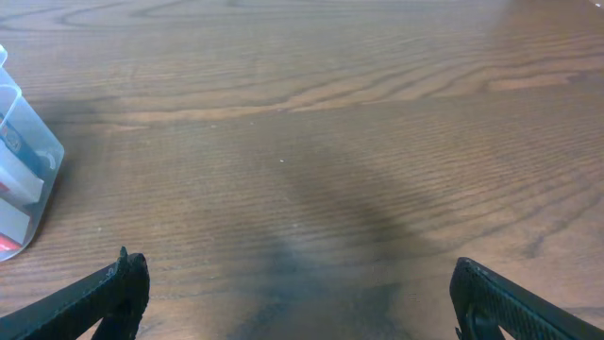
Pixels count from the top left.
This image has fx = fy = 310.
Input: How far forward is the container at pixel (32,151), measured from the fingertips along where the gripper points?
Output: 5.8 in
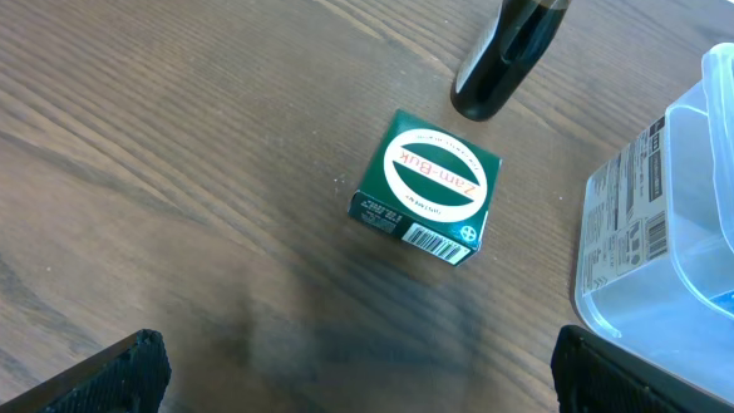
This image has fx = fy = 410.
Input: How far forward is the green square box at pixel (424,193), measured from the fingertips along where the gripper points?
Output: 4.4 in
